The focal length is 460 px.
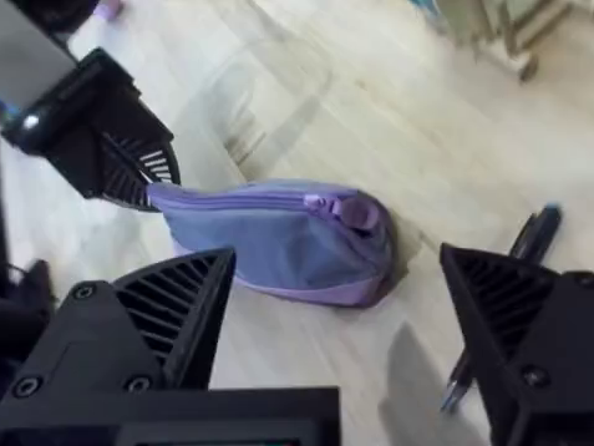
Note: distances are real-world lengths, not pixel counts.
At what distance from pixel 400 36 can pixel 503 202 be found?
0.203 metres

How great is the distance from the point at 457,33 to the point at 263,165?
0.214 metres

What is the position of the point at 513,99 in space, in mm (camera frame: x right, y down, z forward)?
(162, -93, 328)

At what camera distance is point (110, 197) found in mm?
392

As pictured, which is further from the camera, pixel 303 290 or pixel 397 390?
pixel 303 290

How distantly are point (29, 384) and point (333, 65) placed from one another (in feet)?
1.327

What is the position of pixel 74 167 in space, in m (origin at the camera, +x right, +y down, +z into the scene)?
(-0.177, -0.045, 0.379)

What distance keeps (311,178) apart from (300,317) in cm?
12.5

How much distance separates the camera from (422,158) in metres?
0.353

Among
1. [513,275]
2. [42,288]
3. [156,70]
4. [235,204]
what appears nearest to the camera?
[513,275]

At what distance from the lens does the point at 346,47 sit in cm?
45.3

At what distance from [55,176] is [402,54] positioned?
0.547 metres

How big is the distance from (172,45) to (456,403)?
59.4 centimetres

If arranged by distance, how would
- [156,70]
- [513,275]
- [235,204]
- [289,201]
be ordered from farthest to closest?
[156,70]
[235,204]
[289,201]
[513,275]

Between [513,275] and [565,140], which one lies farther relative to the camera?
[565,140]

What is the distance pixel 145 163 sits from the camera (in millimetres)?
395

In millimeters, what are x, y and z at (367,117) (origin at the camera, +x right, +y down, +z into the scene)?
(64, -94, 402)

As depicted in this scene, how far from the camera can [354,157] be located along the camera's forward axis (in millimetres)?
394

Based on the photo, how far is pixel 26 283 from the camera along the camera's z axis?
2.002ft

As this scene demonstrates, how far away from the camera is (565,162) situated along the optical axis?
289mm

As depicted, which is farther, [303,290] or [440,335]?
[303,290]

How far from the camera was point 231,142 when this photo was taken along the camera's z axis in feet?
1.639

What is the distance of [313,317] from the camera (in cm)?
35.8
